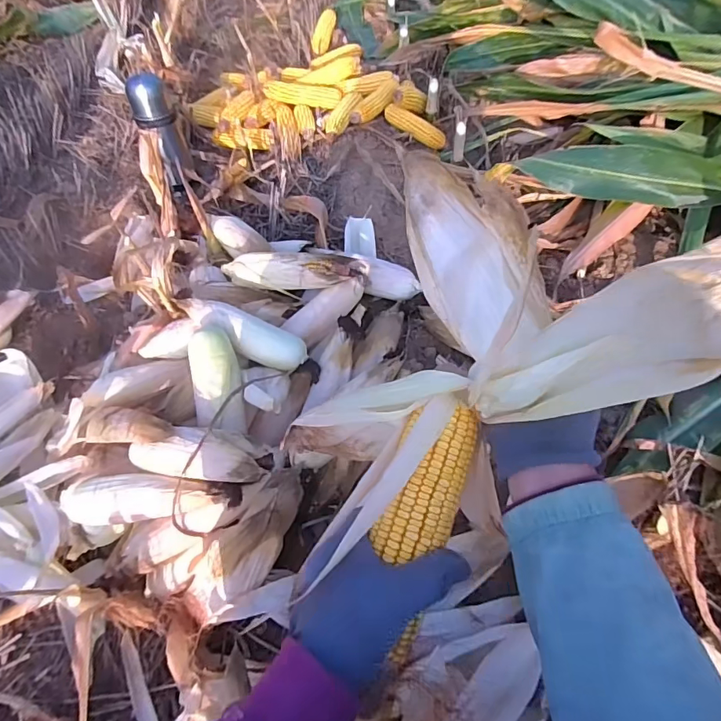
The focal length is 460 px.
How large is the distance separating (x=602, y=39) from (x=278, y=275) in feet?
2.258

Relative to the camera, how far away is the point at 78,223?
1.127 meters

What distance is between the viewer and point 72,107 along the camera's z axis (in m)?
1.437

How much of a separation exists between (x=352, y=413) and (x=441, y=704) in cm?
39.6

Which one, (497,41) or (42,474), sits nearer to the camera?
(42,474)

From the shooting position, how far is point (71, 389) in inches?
31.88

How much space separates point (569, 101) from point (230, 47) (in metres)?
1.097

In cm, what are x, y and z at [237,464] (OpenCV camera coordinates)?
(-15.5, 13.0, 59.0)

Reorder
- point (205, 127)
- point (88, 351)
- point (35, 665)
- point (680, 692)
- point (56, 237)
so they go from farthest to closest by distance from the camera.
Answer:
point (205, 127), point (56, 237), point (88, 351), point (35, 665), point (680, 692)

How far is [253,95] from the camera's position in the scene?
4.243ft

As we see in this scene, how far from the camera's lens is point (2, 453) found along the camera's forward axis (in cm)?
73.5

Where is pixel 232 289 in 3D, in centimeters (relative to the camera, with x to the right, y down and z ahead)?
(-23.2, -13.0, 83.4)

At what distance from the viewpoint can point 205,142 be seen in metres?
1.267

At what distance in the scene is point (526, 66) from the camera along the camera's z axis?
1.250 m

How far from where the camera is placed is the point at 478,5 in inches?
58.73

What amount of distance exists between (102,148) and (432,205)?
1435mm

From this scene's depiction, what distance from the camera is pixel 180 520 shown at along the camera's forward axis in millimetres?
622

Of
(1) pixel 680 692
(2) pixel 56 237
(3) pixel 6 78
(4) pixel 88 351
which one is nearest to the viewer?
(1) pixel 680 692

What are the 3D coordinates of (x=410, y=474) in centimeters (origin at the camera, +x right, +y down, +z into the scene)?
(3.6, 8.0, 32.8)

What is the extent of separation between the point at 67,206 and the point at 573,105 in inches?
49.25

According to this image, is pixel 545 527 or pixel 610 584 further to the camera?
pixel 545 527

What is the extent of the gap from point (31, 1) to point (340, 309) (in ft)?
7.508

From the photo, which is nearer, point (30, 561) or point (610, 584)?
point (610, 584)
